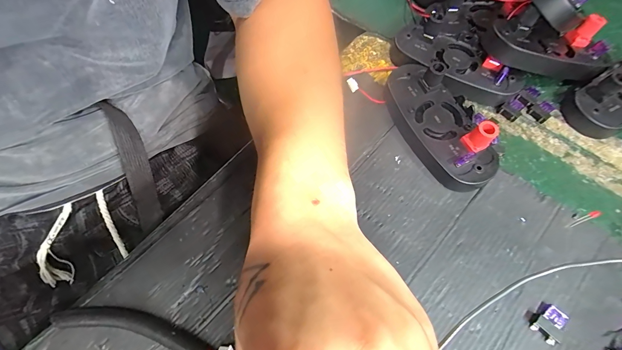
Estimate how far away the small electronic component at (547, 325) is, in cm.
18.2
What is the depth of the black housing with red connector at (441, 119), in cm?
22.9
